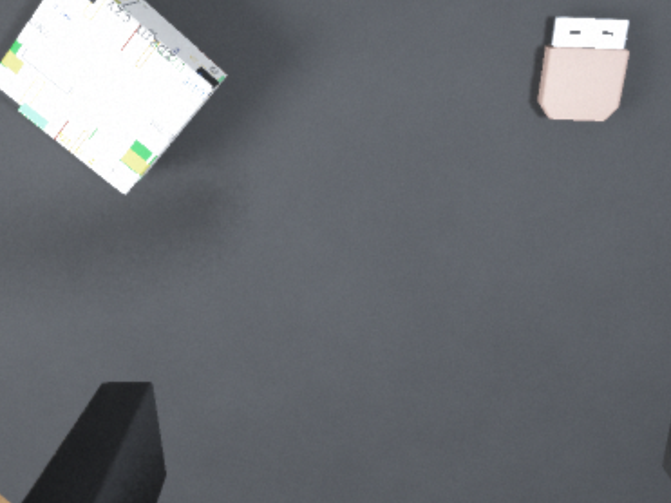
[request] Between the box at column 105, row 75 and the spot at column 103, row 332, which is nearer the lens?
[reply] box at column 105, row 75
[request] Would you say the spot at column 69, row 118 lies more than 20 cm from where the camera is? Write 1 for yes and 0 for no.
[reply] 1
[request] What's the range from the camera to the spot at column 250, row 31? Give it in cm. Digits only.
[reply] 29.4
